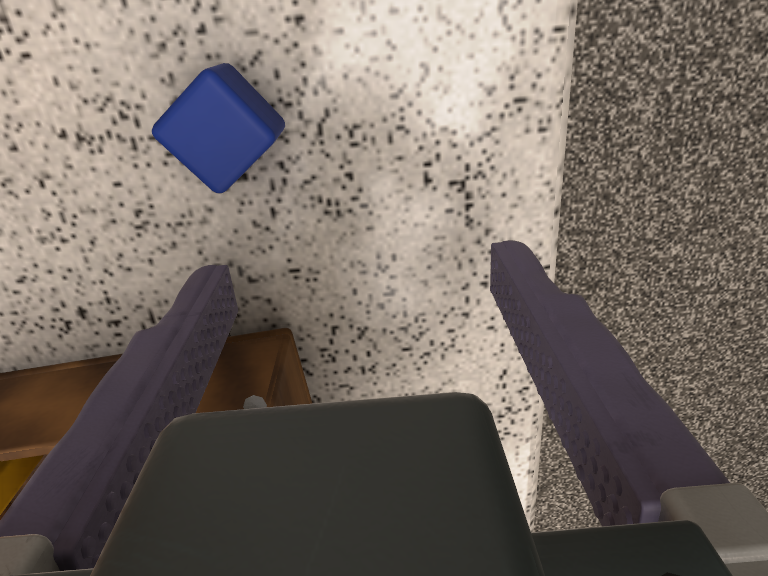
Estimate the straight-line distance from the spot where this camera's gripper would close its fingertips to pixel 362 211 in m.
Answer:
0.041

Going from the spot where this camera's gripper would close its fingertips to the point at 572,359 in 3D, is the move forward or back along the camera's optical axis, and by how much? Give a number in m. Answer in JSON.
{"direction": "back", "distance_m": 0.061}

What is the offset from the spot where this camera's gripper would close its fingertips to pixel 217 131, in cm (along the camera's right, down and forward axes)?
(-4.3, -4.3, -1.0)

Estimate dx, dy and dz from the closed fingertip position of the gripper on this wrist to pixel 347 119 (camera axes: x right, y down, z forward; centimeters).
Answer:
(-0.6, -5.5, 1.7)

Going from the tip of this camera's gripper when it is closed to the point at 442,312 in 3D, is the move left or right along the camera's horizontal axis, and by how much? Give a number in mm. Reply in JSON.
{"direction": "right", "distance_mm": 31}

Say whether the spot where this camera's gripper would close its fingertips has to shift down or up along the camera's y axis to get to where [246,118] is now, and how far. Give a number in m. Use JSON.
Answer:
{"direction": "up", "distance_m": 0.047}

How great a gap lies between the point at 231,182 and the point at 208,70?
33 millimetres

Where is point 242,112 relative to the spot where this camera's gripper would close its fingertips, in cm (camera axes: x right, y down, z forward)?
(-3.5, -4.8, -1.2)

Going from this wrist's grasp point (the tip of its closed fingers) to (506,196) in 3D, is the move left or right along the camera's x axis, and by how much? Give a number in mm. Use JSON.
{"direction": "right", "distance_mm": 53}

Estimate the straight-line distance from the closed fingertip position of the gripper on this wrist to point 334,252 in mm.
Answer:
43

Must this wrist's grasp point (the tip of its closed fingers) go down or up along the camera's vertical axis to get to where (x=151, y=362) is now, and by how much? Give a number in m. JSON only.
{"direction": "down", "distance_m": 0.020}

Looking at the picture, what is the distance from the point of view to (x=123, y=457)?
92mm

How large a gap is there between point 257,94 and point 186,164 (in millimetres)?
34

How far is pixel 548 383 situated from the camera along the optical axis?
0.376ft

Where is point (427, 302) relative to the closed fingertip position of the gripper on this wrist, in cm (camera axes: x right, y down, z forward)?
(2.5, 0.9, 5.1)

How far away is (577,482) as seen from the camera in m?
1.457

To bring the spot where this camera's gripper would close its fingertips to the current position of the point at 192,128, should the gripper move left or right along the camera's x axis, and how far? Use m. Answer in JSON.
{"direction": "left", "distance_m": 0.050}

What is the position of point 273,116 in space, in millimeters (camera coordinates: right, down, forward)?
(-36, -56, 173)

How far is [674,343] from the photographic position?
1260 millimetres

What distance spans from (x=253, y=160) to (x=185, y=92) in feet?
0.087
